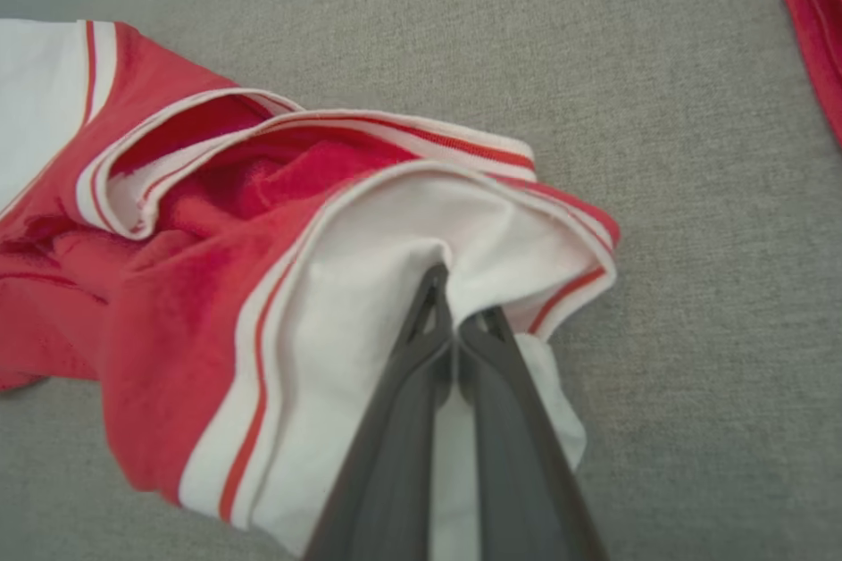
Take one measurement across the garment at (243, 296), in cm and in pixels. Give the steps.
True size: about 11.5 cm
Endpoints: (182, 505), (300, 107)
Size in the image = sqrt((300 - 182)^2 + (505 - 107)^2) = 415 px
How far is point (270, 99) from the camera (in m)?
0.165
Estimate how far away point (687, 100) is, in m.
0.145
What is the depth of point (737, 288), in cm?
12.5
